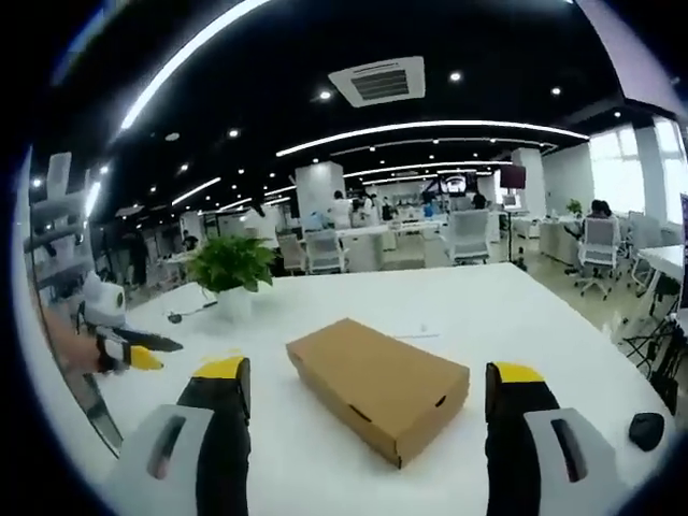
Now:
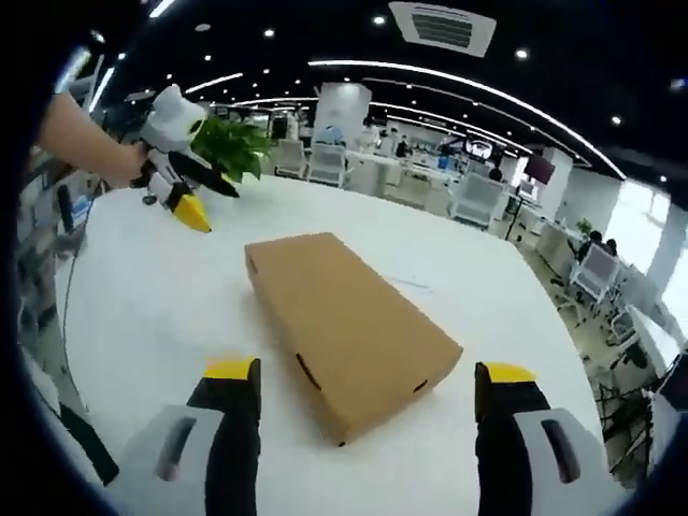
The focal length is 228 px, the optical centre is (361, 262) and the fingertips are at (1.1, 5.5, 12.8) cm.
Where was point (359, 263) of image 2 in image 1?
[377, 334]
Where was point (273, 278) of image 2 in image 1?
[316, 362]
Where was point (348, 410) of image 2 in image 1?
[392, 427]
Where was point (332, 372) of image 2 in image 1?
[375, 408]
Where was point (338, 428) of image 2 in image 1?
[389, 444]
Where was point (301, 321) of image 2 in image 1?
[345, 384]
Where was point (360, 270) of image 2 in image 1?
[378, 339]
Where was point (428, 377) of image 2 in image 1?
[446, 394]
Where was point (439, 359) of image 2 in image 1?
[450, 379]
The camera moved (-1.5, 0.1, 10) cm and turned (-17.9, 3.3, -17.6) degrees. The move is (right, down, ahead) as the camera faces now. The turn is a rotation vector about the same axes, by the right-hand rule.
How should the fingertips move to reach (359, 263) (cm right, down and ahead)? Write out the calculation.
Match in image 1: (377, 334)
Lens distortion: small
With the camera's turn undone = (377, 334) rotated by (17.9, -3.3, 17.6) degrees = (353, 261)
Disparity in x = 353 - 359 = -6 px, too small to triangulate
Estimated depth ≈ 32.9 cm
Right of the camera ≈ -0.3 cm
Down from the camera ≈ 0.3 cm
From the fingertips = (right, down, depth) - fingertips = (-0.3, 0.3, 32.9) - (1.1, 5.5, 12.8) = (-1.4, -5.2, 20.1) cm
Would closing now pinch that exact spot? no
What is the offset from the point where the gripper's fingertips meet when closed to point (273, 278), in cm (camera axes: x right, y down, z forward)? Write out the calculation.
Match in image 1: (316, 362)
Lens distortion: too large to triangulate
Estimated depth ≈ 26.3 cm
Right of the camera ≈ -10.8 cm
Down from the camera ≈ 2.1 cm
From the fingertips = (right, down, depth) - fingertips = (-10.8, 2.1, 26.3) - (1.1, 5.5, 12.8) = (-11.9, -3.4, 13.5) cm
Would closing now pinch that exact spot? no
